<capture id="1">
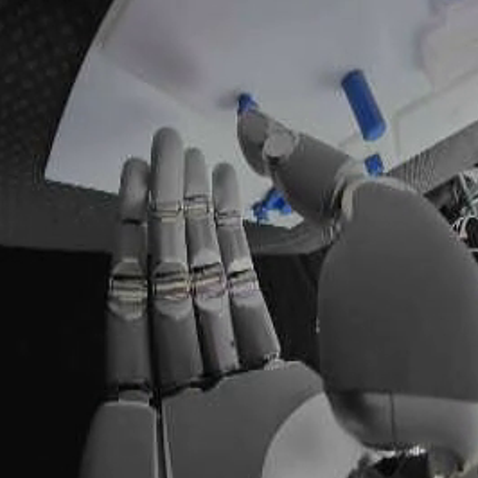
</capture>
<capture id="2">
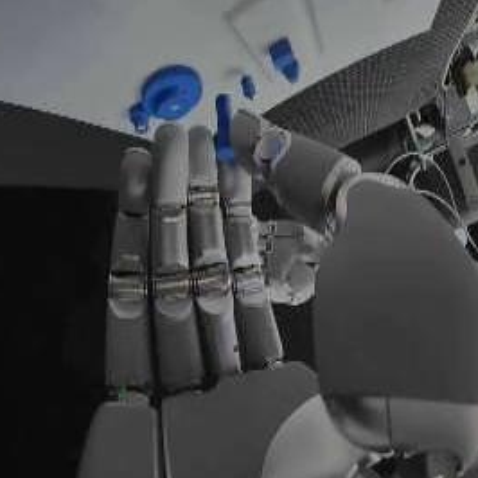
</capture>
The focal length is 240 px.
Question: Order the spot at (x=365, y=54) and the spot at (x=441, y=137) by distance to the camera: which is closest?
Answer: The spot at (x=365, y=54)

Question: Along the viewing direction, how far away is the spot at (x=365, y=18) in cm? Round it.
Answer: 19 cm

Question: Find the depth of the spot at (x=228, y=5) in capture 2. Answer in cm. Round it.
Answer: 16 cm

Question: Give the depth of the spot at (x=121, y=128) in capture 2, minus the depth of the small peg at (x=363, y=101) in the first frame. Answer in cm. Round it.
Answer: 13 cm

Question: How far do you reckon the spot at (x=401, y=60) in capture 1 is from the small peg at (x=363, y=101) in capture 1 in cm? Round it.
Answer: 6 cm

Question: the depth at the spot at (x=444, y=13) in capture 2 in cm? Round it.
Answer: 18 cm

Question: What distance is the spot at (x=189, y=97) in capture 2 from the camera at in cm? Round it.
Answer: 23 cm

